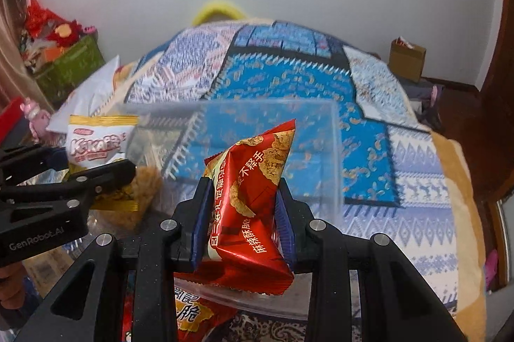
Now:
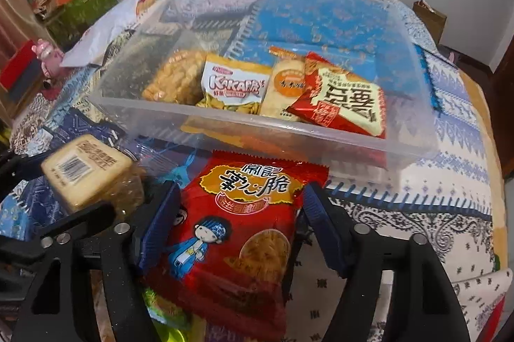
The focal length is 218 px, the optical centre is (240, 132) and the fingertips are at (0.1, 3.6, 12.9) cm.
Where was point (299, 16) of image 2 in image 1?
[245, 112]
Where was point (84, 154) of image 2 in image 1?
[53, 261]
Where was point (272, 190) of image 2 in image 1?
[184, 317]
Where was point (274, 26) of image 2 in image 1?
[219, 126]
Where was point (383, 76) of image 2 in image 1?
[328, 179]
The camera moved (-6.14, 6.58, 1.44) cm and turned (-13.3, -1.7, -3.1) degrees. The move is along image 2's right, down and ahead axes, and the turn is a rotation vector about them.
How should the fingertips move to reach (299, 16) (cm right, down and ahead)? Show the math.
Match in image 1: (245, 112)
Lens distortion: too large to triangulate
Depth ≈ 25.0 cm
Right of the camera ≈ 7.8 cm
Down from the camera ≈ -15.2 cm
From the fingertips = (right, down, depth) − fingertips = (7.8, -15.2, 25.0) − (0.1, 3.6, 12.9) = (7.7, -18.8, 12.1) cm
Would the fingertips close on that exact spot? no
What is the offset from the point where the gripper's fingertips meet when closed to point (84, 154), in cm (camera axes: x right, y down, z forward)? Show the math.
Match in image 1: (53, 261)
Lens distortion: too large to triangulate
Depth ≈ 12.7 cm
Right of the camera ≈ -11.2 cm
Down from the camera ≈ 1.6 cm
From the fingertips = (right, down, depth) − fingertips = (-11.2, 1.6, 12.7) − (0.1, 3.6, 12.9) = (-11.3, -2.0, -0.2) cm
Would the fingertips close on that exact spot? no
